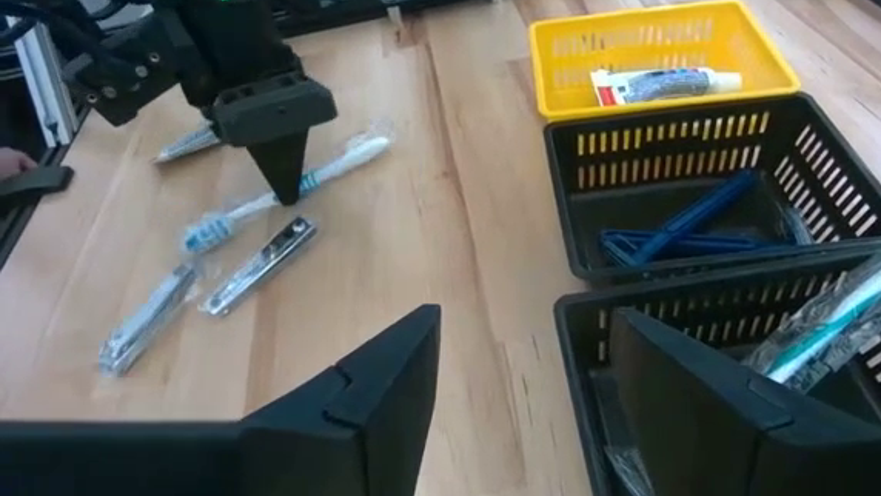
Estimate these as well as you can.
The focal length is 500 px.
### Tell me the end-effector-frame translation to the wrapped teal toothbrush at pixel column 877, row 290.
14.6 cm right / 3.4 cm down / 8.5 cm forward.

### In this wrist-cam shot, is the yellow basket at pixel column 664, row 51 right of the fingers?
Yes.

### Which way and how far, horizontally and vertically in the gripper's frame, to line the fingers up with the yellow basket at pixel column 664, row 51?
12.3 cm right / 5.6 cm up.

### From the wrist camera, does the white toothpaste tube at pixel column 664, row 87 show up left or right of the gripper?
Right.

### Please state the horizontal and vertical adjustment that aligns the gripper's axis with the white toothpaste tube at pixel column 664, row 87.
10.7 cm right / 3.3 cm up.

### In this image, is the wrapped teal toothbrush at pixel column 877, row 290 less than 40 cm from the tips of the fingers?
Yes.

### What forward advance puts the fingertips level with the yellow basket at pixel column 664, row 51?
Around 31.1 cm.

